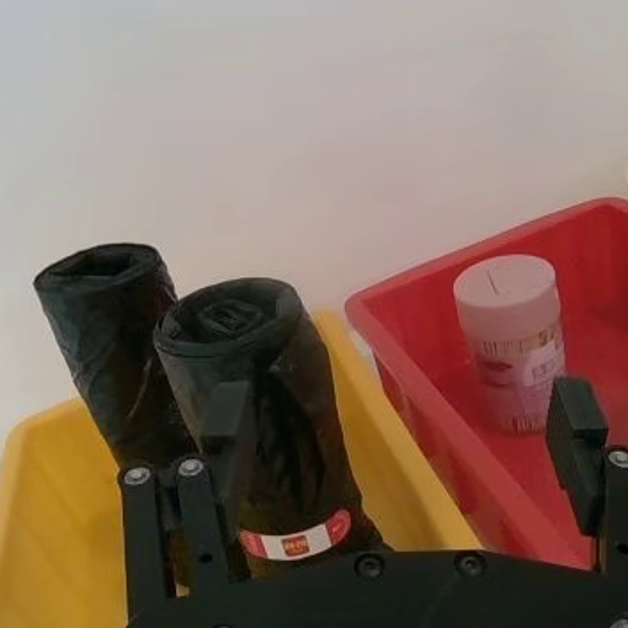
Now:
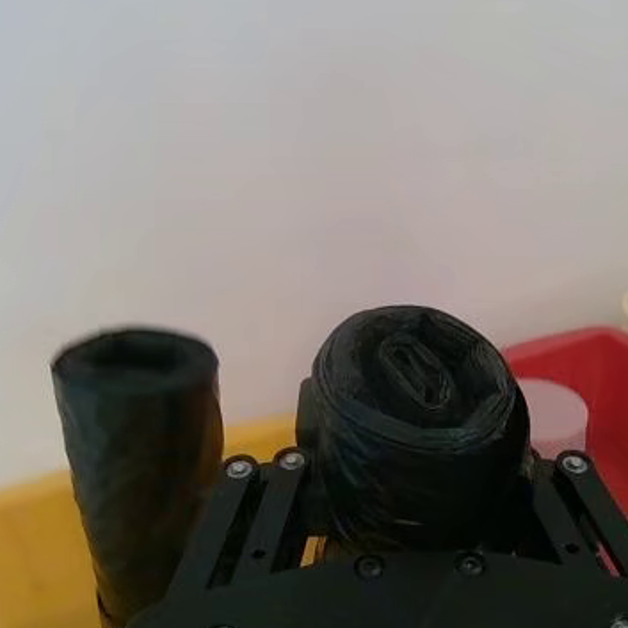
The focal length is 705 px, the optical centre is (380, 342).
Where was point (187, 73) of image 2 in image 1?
[157, 22]
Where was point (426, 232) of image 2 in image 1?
[420, 132]
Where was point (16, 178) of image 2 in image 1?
[31, 142]
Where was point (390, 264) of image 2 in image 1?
[389, 168]
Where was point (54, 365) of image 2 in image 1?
[35, 281]
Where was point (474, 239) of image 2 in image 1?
[473, 132]
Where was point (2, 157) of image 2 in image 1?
[15, 126]
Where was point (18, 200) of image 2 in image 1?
[36, 160]
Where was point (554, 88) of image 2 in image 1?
out of view
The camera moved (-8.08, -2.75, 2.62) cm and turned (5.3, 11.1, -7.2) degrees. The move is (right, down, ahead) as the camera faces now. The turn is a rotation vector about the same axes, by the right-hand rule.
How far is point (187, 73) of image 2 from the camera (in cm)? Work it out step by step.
In image 1: (157, 22)
Lens distortion: small
Without the rotation = (157, 22) rotated by (-5.3, -11.1, 7.2) degrees = (49, 42)
Parallax in x = 49 - 187 = -138 px
Pixels from centre = 49 - 380 = -331 px
Depth = (focal length · move right - pixels from centre · move ahead) / parallax = (705 · (-8.08) - (-331) · 2.62) / (-138) = (-5696.4 - (-867.22)) / (-138) = -4829.18 / (-138) = 35.0 cm
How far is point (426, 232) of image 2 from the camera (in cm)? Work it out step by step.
In image 1: (420, 132)
Lens distortion: small
Without the rotation = (420, 132) rotated by (-5.3, -11.1, 7.2) degrees = (305, 199)
Parallax in x = 305 - 426 = -121 px
Pixels from centre = 305 - 380 = -75 px
Depth = (focal length · move right - pixels from centre · move ahead) / parallax = (705 · (-8.08) - (-75) · 2.62) / (-121) = (-5696.4 - (-196.5)) / (-121) = -5499.9 / (-121) = 45.5 cm
